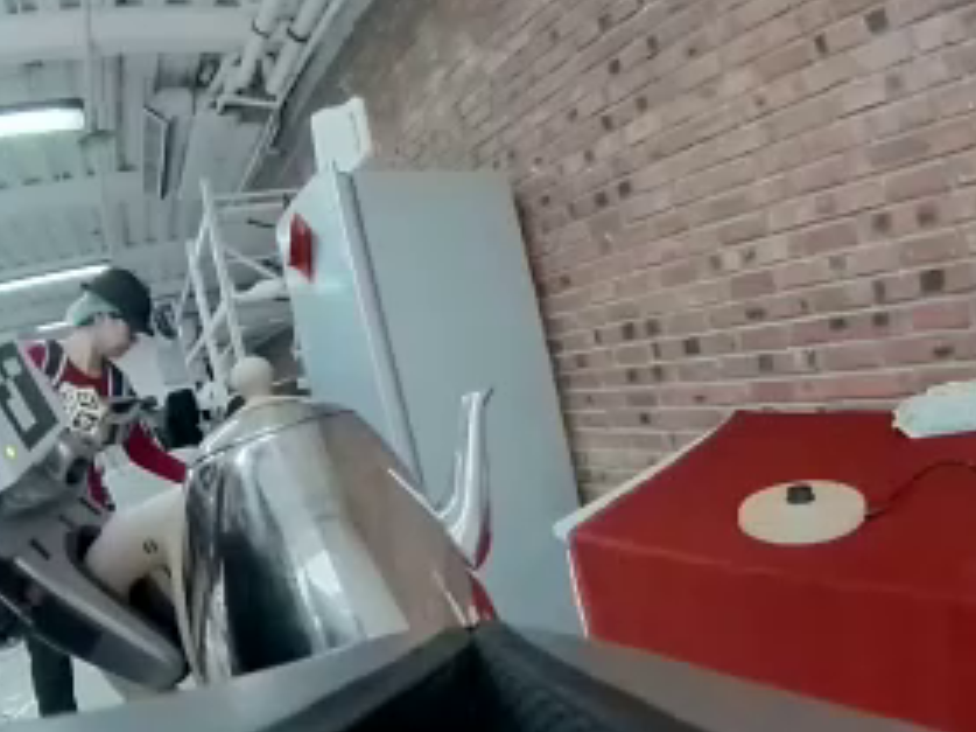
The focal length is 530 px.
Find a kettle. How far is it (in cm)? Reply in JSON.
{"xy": [313, 548], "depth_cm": 20.7}
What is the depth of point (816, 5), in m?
0.765
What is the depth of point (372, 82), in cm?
214.1
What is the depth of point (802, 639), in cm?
47.1
